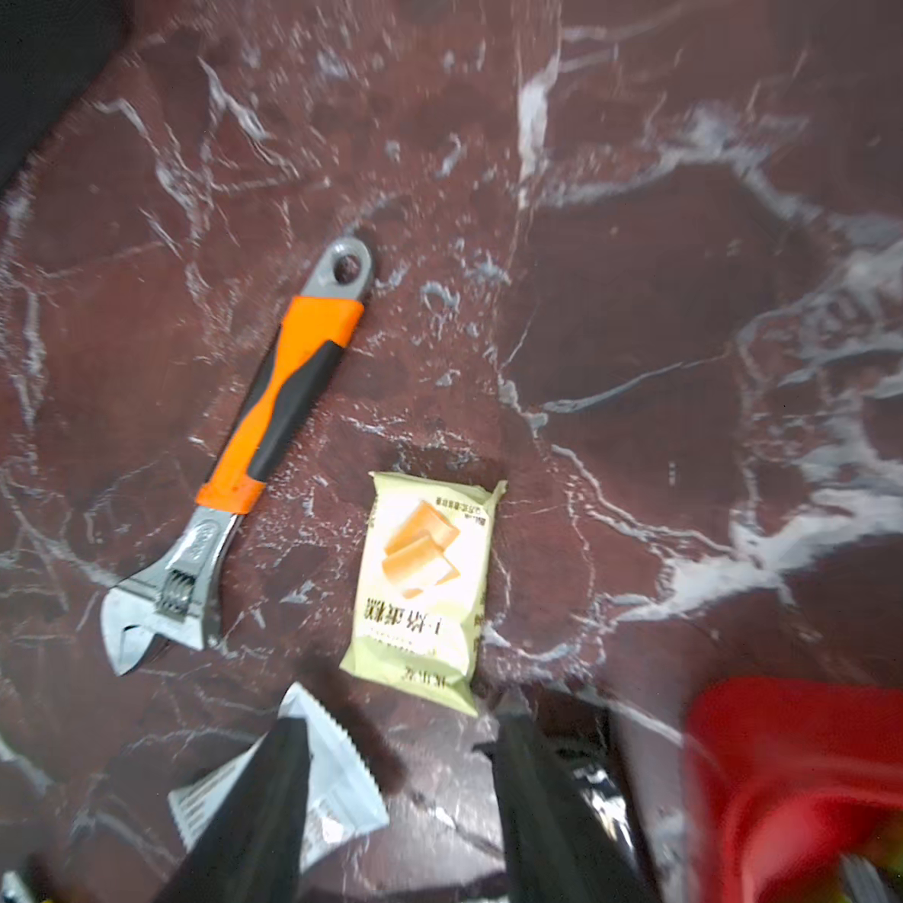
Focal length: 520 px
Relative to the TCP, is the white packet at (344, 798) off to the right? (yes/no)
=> no
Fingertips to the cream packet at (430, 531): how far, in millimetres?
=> 90mm
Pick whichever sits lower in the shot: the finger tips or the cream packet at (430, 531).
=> the finger tips
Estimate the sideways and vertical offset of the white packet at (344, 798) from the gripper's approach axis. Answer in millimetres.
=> 21mm to the left / 105mm down
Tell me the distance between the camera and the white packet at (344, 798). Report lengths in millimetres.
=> 191mm
